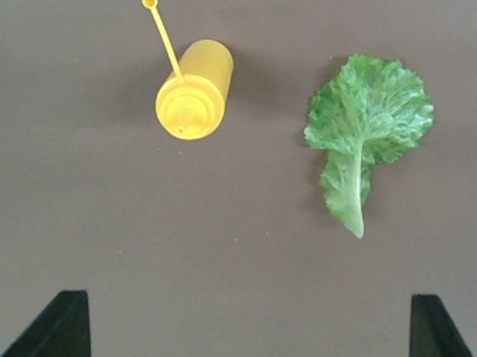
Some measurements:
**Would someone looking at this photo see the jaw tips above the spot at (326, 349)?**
yes

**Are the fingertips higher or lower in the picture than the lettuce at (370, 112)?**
lower

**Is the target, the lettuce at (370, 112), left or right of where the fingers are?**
right

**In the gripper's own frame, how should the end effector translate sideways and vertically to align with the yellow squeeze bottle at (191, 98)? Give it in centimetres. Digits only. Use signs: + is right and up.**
[-5.3, 4.2]

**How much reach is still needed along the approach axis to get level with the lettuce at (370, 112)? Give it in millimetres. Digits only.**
352

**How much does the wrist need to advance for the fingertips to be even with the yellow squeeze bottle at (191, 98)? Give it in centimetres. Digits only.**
20.8

